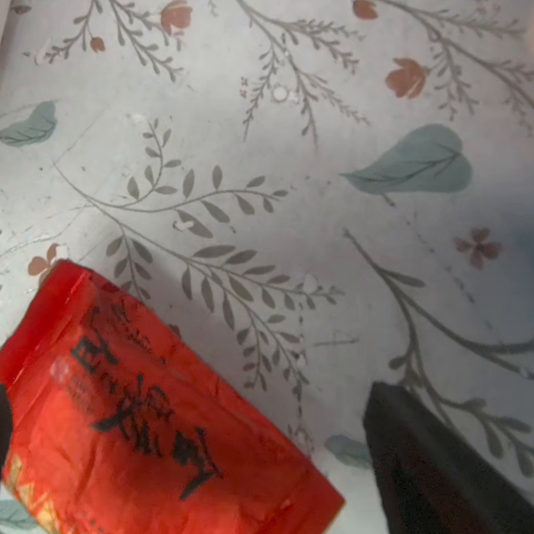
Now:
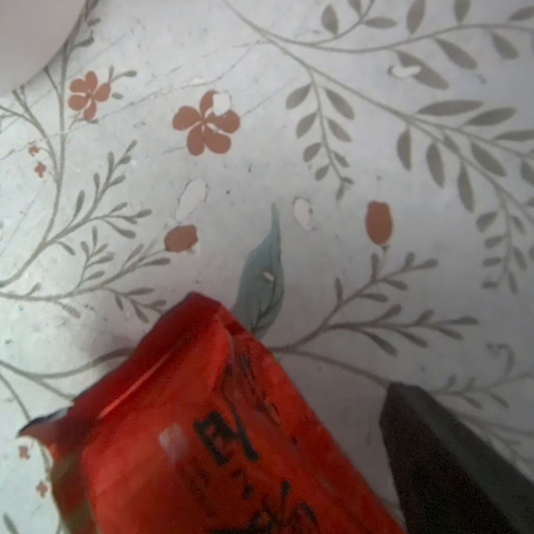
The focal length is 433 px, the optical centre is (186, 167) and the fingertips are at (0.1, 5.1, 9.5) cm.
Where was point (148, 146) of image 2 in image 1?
[10, 289]
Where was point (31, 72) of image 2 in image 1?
out of view
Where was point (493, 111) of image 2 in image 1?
[241, 253]
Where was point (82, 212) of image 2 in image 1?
out of view
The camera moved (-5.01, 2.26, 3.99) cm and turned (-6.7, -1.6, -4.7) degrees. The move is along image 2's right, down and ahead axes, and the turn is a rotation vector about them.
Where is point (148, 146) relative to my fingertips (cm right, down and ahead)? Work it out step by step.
In image 1: (10, 289)
Lens distortion: small
Without the rotation = (10, 289) rotated by (6.7, 1.6, 4.7) degrees = (21, 221)
Parallax in x = 21 - 148 = -127 px
Pixels from centre = 21 - 186 = -165 px
Depth = (focal length * move right - pixels from centre * move ahead) / parallax = (433 * (-5.01) - (-165) * 3.99) / (-127) = (-2169.33 - (-658.35)) / (-127) = -1510.98 / (-127) = 11.9 cm
Right of the camera = (x - centre x) * depth / focal length = (148 - 186) * 11.9 / 433 = -1.0 cm
Down from the camera = (y - centre y) * depth / focal length = (146 - 167) * 11.9 / 433 = -0.6 cm
Offset = (right, down, depth) - fingertips = (-1.0, -0.6, 11.9) - (0.1, 5.1, 9.5) = (-1.1, -5.7, 2.4) cm
Between the fingers? no
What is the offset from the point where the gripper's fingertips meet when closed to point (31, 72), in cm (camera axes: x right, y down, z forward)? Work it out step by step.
In image 1: out of view, so can't triangulate
Depth by eye ≈ 12.1 cm
Right of the camera ≈ -4.3 cm
Down from the camera ≈ -2.5 cm
Offset = (right, down, depth) - fingertips = (-4.3, -2.5, 12.1) - (0.1, 5.1, 9.5) = (-4.4, -7.6, 2.6) cm
Between the fingers? no
